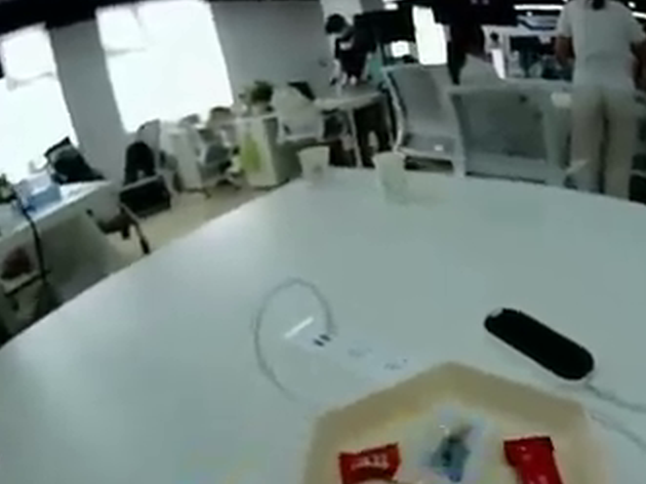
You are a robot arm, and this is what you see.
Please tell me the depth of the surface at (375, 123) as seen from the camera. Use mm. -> The distance between the lens and the surface at (375, 123) is 4341 mm.
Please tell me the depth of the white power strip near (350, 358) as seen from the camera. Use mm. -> The distance between the lens and the white power strip near (350, 358) is 378 mm.
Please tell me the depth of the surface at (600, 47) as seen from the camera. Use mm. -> The distance between the lens and the surface at (600, 47) is 1527 mm.
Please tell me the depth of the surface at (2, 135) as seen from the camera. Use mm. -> The distance between the lens and the surface at (2, 135) is 3400 mm.
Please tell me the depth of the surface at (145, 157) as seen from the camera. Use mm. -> The distance between the lens and the surface at (145, 157) is 2363 mm.
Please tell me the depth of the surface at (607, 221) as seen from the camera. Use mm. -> The distance between the lens and the surface at (607, 221) is 573 mm.
